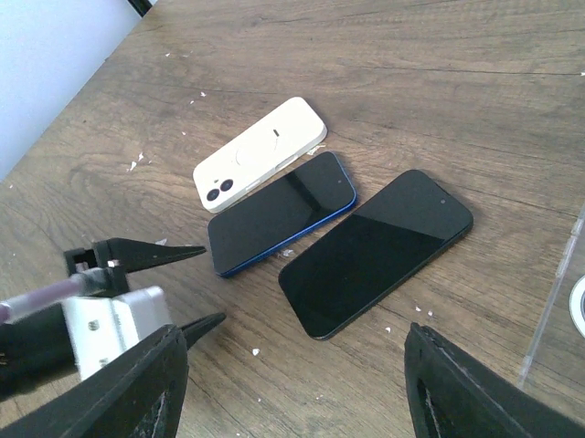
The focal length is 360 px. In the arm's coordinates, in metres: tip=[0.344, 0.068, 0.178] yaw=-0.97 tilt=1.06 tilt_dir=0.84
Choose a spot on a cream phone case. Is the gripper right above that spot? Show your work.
Cream phone case: pixel (260, 153)
Going straight down, the gripper lands at: (398, 404)
Offset right in the picture: about -0.103 m
Offset up in the picture: about 0.238 m
Picture right, in the arm's axes = (cos(yaw), sin(yaw)) = (cos(-0.97), sin(-0.97)) = (0.565, -0.825)
Picture up, in the arm's axes = (-sin(yaw), cos(yaw)) = (0.825, 0.565)
Move = offset right * picture right + offset up * picture up = -0.103 * (0.565, -0.825) + 0.238 * (0.825, 0.565) = (0.138, 0.219) m
Target = tip + move = (0.344, 0.068) + (0.138, 0.219) = (0.482, 0.287) m
Length of the move = sqrt(0.138^2 + 0.219^2) = 0.259 m
Lined up (within 0.02 m)? 0.259 >= 0.02, so no
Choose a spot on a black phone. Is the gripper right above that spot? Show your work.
Black phone: pixel (375, 251)
Going straight down, the gripper lands at: (398, 404)
Offset right in the picture: about -0.001 m
Offset up in the picture: about 0.103 m
Picture right, in the arm's axes = (cos(yaw), sin(yaw)) = (cos(-0.97), sin(-0.97)) = (0.565, -0.825)
Picture up, in the arm's axes = (-sin(yaw), cos(yaw)) = (0.825, 0.565)
Move = offset right * picture right + offset up * picture up = -0.001 * (0.565, -0.825) + 0.103 * (0.825, 0.565) = (0.084, 0.059) m
Target = tip + move = (0.344, 0.068) + (0.084, 0.059) = (0.428, 0.127) m
Length of the move = sqrt(0.084^2 + 0.059^2) = 0.103 m
Lined up (within 0.02 m)? 0.103 >= 0.02, so no
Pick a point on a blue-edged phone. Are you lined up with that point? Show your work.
Blue-edged phone: pixel (281, 212)
Going straight down, the gripper lands at: (398, 404)
Offset right in the picture: about -0.079 m
Offset up in the picture: about 0.161 m
Picture right, in the arm's axes = (cos(yaw), sin(yaw)) = (cos(-0.97), sin(-0.97)) = (0.565, -0.825)
Picture up, in the arm's axes = (-sin(yaw), cos(yaw)) = (0.825, 0.565)
Move = offset right * picture right + offset up * picture up = -0.079 * (0.565, -0.825) + 0.161 * (0.825, 0.565) = (0.088, 0.156) m
Target = tip + move = (0.344, 0.068) + (0.088, 0.156) = (0.432, 0.224) m
Length of the move = sqrt(0.088^2 + 0.156^2) = 0.179 m
Lined up (within 0.02 m)? 0.179 >= 0.02, so no
